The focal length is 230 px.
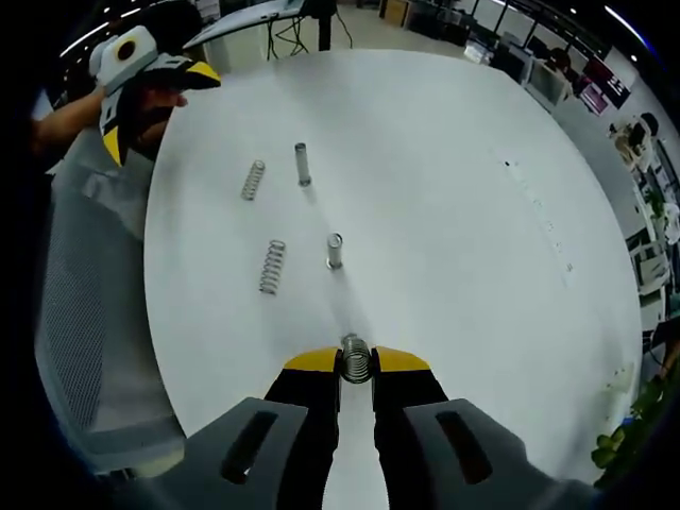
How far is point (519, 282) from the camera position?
0.754 feet

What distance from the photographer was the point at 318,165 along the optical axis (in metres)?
0.27

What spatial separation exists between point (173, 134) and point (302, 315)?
1.354ft

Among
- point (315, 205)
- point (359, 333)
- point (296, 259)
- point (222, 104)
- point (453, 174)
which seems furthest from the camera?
point (222, 104)

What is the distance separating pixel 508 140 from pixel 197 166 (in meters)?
0.57

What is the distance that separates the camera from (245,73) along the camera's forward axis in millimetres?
369

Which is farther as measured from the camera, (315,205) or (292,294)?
(315,205)

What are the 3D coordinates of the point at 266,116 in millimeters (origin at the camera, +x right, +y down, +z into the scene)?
(-134, -219, 301)

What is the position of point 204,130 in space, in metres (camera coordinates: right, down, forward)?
(-0.248, -0.209, 0.288)

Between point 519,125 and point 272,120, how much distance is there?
1.862ft

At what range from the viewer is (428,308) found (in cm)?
21.2

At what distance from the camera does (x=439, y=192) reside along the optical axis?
0.871 feet

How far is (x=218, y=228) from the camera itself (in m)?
0.23

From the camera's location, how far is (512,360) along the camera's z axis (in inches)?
7.60

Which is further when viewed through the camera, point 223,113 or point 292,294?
point 223,113

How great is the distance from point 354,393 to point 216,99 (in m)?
0.55

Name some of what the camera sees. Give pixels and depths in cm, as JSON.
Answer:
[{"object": "spring", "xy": [357, 360], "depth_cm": 10.9}]

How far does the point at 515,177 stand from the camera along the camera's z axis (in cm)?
29.9
